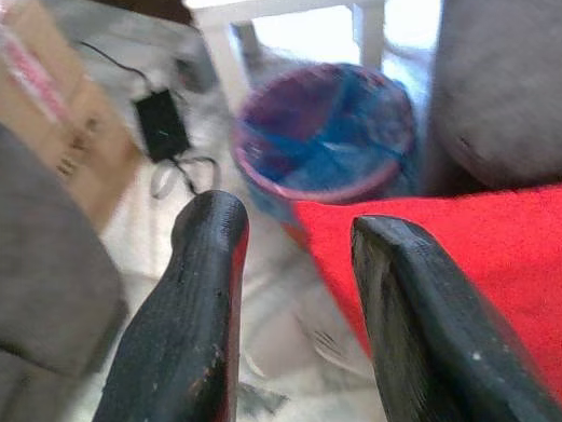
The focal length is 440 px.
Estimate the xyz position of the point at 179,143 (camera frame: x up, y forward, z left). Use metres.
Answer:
(0.152, 0.981, 0.228)

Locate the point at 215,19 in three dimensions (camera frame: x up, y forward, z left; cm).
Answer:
(32.7, 74.4, 11.3)

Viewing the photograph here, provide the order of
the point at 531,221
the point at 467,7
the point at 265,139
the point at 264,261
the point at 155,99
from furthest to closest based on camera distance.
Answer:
the point at 155,99 > the point at 264,261 > the point at 265,139 > the point at 467,7 > the point at 531,221

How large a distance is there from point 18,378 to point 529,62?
25.60 inches

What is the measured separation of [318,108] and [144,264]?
45.1 centimetres

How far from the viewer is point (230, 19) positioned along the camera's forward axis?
74.3 cm

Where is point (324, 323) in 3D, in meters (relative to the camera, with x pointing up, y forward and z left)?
(-0.160, 0.634, -0.061)

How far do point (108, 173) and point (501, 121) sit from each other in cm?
80.2

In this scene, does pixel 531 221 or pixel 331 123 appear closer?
pixel 531 221

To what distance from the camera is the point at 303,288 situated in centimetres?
79.7

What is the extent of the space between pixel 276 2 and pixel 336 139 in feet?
0.808

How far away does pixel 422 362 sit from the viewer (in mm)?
63

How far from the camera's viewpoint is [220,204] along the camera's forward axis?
0.093m

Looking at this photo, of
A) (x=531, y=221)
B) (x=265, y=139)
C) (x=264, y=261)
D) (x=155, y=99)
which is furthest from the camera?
(x=155, y=99)

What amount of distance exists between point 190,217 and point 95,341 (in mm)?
703

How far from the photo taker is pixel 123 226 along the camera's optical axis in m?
0.919

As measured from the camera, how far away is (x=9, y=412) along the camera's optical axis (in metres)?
0.564

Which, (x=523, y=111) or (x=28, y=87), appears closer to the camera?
(x=523, y=111)

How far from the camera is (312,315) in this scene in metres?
0.657

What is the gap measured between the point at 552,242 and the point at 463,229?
48 millimetres

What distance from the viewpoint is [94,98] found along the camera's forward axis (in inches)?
32.90

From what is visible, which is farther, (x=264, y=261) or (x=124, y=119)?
(x=124, y=119)

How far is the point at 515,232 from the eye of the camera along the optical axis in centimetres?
26.6
